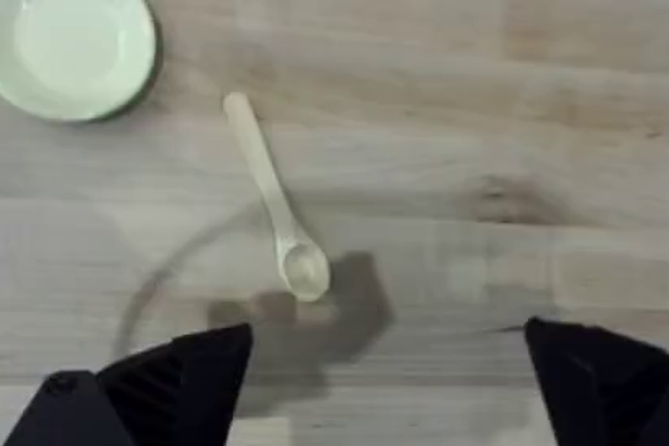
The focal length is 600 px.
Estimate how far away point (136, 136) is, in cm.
29.3
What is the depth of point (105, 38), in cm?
28.5
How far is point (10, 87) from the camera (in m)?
0.273
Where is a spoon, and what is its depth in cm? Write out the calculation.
Position in the image: (302, 261)
Opposite edges: (223, 104), (319, 298)
Span in pixels = sqrt((319 - 223)^2 + (298 - 104)^2) = 216 px
True span: about 10.8 cm
Depth = focal length * true span / span in pixels = 600 * 10.8 / 216 = 30.0 cm
